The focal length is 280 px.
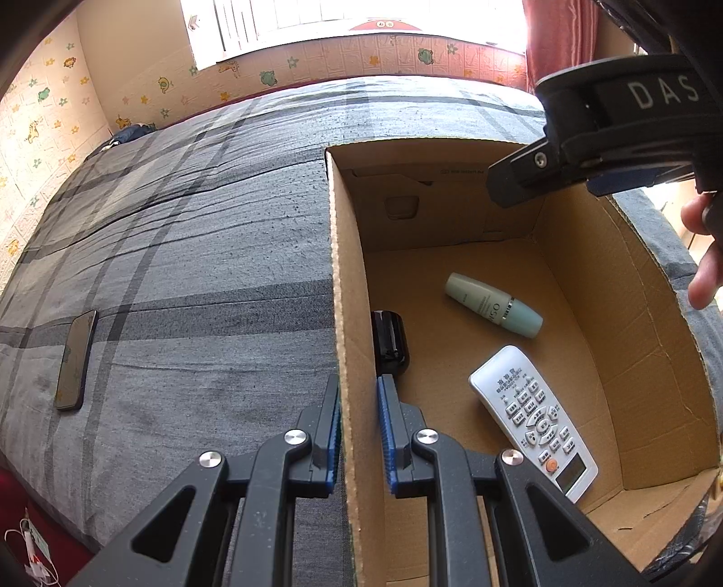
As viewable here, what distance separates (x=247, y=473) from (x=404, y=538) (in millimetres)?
139

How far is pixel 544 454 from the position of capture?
0.444ft

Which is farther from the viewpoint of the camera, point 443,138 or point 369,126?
point 369,126

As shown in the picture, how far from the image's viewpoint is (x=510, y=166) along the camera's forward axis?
8.6 centimetres

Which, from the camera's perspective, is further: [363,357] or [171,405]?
[171,405]

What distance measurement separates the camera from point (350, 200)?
0.197m

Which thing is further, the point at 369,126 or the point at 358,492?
the point at 369,126

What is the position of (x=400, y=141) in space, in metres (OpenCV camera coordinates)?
(0.032, -0.127, 0.177)

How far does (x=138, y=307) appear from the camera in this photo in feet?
0.867

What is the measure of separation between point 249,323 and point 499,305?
8.36 inches

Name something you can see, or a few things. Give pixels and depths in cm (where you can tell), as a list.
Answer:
- bottle (493, 305): 20.1 cm
- box wall (350, 342): 10.3 cm
- black jar (389, 344): 18.2 cm
- window (353, 22)

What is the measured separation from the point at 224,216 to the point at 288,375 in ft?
0.855

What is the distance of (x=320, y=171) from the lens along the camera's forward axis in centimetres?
36.6

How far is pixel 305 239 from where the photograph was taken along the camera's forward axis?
0.951ft

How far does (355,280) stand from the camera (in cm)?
13.8

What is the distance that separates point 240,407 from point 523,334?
23.2cm

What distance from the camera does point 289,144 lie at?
442 mm

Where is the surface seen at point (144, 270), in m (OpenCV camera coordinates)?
(-0.293, -0.058, 0.300)
